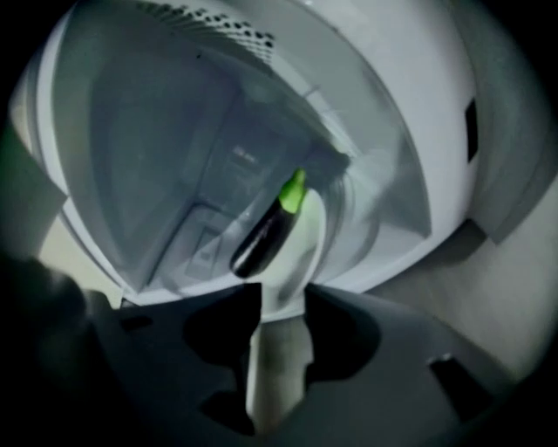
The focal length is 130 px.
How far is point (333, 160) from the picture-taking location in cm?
15.0

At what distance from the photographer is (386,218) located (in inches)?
2.87

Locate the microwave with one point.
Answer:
[392,140]

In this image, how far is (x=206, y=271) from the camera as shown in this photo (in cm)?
23.7

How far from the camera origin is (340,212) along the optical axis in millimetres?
111

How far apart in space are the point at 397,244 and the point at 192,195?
33.5 centimetres

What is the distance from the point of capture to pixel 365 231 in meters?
0.08

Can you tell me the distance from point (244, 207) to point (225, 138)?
17.4 centimetres

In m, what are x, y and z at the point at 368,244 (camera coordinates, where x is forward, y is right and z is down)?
(0.079, 0.059, 0.016)

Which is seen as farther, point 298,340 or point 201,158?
point 201,158

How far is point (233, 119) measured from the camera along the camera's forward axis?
0.19 meters

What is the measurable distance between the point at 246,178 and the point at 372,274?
0.28 meters

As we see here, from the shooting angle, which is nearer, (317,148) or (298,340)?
(298,340)

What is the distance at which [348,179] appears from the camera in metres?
0.12

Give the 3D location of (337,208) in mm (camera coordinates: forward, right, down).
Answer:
(115, 52, -12)

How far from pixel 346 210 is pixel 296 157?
0.18 m

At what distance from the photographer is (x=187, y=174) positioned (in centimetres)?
20.5

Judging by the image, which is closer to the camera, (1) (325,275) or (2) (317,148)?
(1) (325,275)
